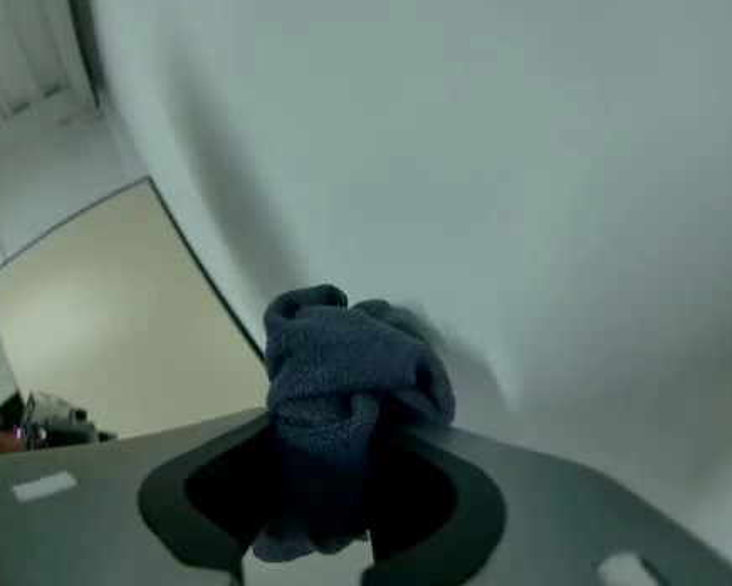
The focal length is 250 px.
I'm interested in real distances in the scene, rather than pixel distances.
Point column 131, row 141 and point column 113, row 210 are 47.1 centimeters apart.
The distance separating point column 141, row 308 and point column 158, row 397 is roughly 32.3 centimeters.
From the lens, point column 131, row 141 is about 83.2 centimeters away.
Point column 141, row 308 is at a depth of 69.5 centimeters.
